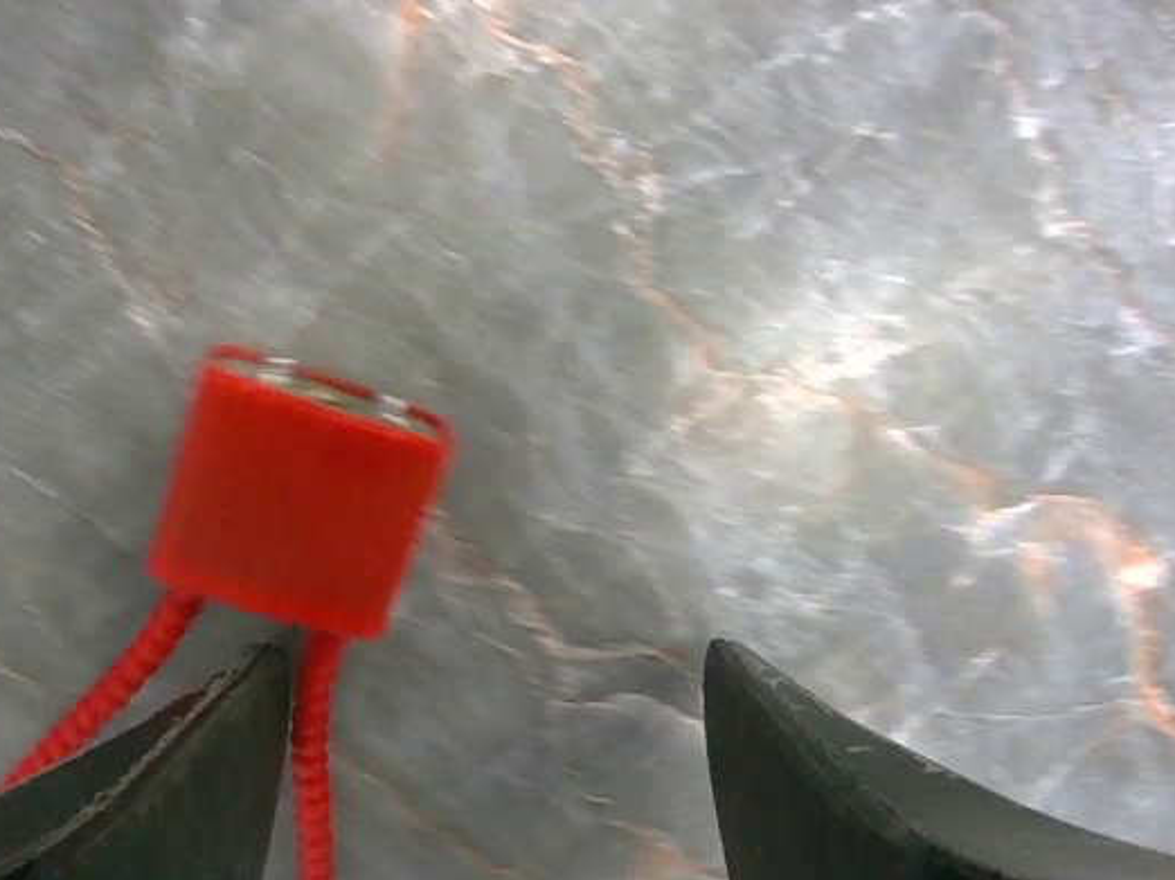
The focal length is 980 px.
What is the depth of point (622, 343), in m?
0.140
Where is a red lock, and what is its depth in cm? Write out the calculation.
Location: (309, 462)
Opposite edges: (177, 459), (417, 529)
Apparent size = √((417 - 177)² + (529 - 459)²) = 250 px
Physical size ≈ 3.2 cm
Depth = focal length × physical size / apparent size = 980 × 3.2 / 250 = 12.5 cm
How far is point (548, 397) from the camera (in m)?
0.142
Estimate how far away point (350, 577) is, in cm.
13.0
